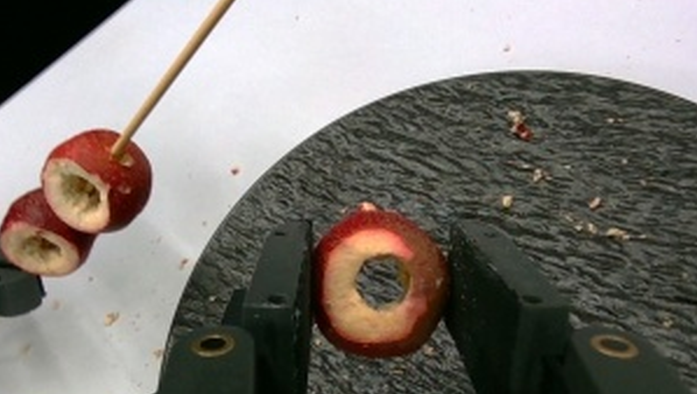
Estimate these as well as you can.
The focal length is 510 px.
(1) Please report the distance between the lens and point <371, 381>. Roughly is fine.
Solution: Approximately 16 cm
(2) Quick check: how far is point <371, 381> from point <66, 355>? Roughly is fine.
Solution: Approximately 15 cm
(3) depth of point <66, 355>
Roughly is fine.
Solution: Approximately 23 cm
